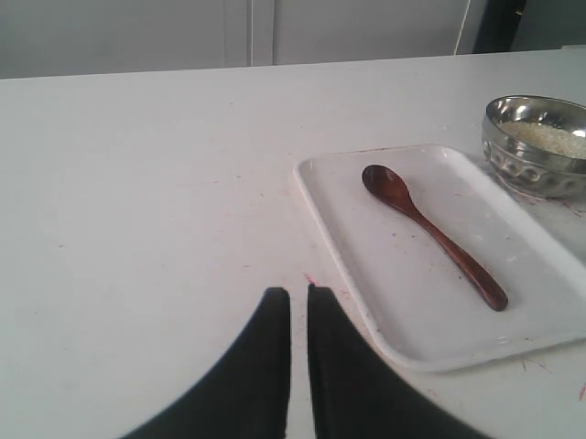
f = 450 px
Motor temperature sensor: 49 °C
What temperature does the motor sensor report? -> 49 °C
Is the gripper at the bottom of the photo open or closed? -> The gripper looks closed, with only a thin gap between its dark fingers.
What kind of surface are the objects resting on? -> A white tabletop or counter
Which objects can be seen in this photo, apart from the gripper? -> A white tray, a dark reddish-brown spoon and a metal bowl
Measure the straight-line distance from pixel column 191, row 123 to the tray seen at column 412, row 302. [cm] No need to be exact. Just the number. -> 37
